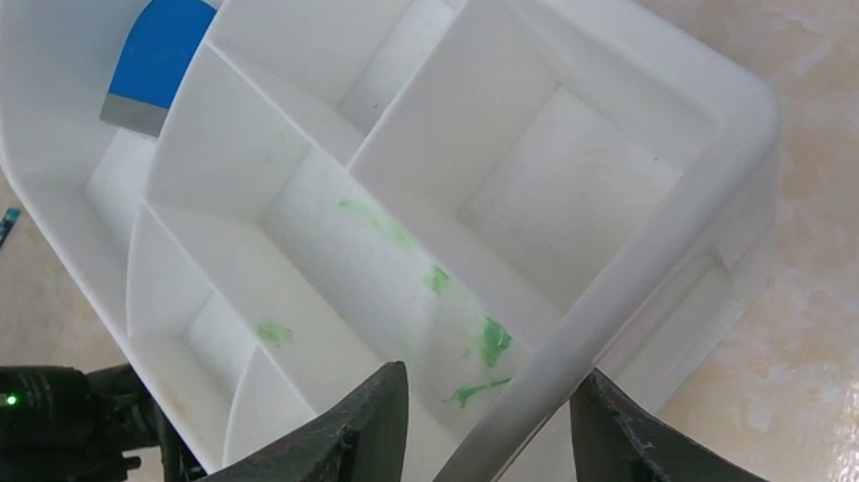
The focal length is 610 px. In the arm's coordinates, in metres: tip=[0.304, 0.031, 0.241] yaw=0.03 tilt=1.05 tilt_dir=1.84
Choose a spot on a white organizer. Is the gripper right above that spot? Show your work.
White organizer: pixel (458, 162)
Where the gripper would land: (638, 374)
Gap right in the picture ≈ -0.026 m
Gap up in the picture ≈ 0.069 m
Picture right, in the arm's axes = (cos(yaw), sin(yaw)) = (cos(0.03), sin(0.03)) = (1.000, 0.030)
Picture up, in the arm's axes = (-sin(yaw), cos(yaw)) = (-0.030, 1.000)
Move = gap right × picture right + gap up × picture up = -0.026 × (1.000, 0.030) + 0.069 × (-0.030, 1.000) = (-0.028, 0.068) m
Goal = tip + move = (0.304, 0.031) + (-0.028, 0.068) = (0.276, 0.099) m
Distance to move = √((-0.028)² + 0.068²) = 0.074 m
Lined up (within 0.02 m)? 0.074 ≥ 0.02, so no
